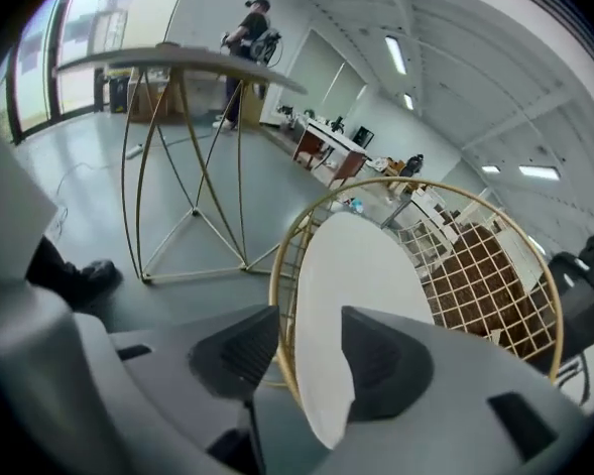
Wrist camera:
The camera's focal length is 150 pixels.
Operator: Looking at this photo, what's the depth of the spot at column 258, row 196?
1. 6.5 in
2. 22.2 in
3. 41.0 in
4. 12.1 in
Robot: 3. 41.0 in
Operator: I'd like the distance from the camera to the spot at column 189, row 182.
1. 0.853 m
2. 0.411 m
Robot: 1. 0.853 m
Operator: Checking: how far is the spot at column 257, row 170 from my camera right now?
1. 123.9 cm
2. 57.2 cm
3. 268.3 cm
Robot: 1. 123.9 cm
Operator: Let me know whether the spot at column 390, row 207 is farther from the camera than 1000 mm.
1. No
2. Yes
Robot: 2. Yes
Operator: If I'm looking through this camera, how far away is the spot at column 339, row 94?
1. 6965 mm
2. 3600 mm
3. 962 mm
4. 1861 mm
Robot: 2. 3600 mm
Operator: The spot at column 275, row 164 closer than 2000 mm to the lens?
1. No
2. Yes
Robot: 2. Yes
